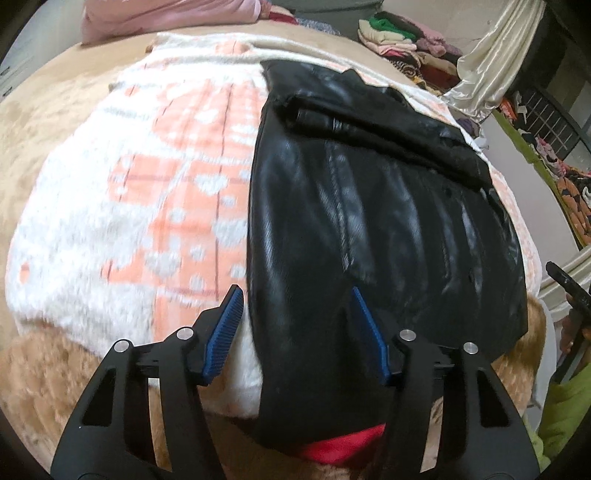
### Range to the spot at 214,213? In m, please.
around 0.146 metres

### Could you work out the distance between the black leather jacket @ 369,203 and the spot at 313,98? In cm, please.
around 13.0 centimetres

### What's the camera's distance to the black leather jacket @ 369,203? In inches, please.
around 6.9 inches

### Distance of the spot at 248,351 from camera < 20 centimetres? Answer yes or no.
yes

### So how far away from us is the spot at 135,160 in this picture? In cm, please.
around 14.0 centimetres

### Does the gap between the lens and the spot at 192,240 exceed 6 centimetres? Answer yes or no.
yes

